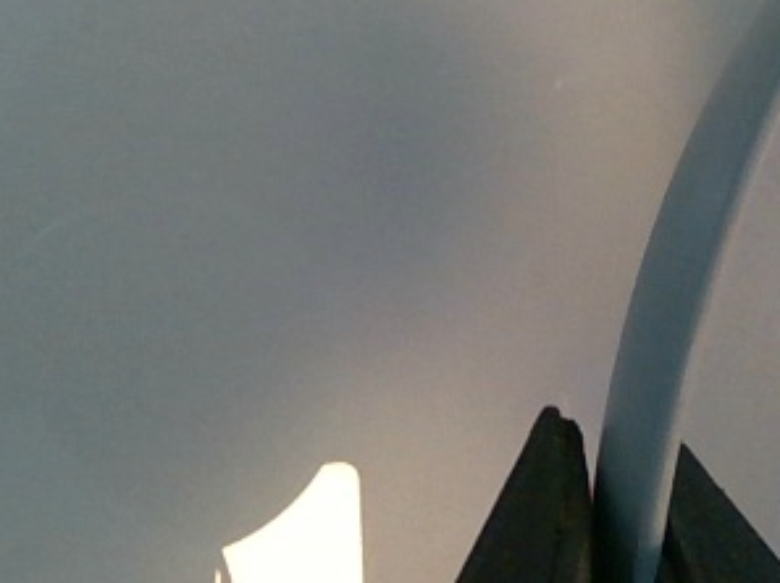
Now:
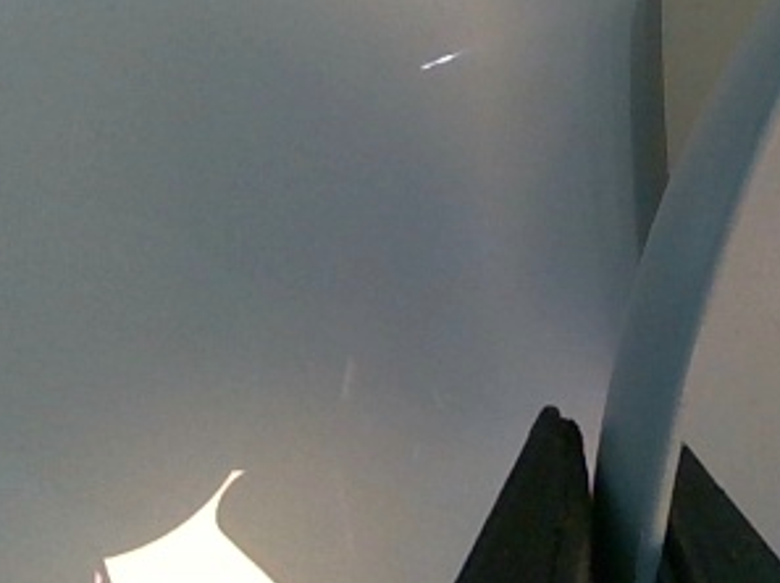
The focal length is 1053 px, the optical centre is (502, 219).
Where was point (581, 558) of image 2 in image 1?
on the gripper
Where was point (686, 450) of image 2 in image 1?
on the gripper
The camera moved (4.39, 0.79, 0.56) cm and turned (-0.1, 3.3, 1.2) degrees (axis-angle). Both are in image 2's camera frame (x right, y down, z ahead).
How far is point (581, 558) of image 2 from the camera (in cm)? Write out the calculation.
Match in image 1: it moves with the camera, so can't triangulate
Depth by eye ≈ 7.9 cm
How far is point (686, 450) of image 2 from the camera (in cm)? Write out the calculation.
Match in image 1: it moves with the camera, so can't triangulate
Depth by eye ≈ 8.8 cm
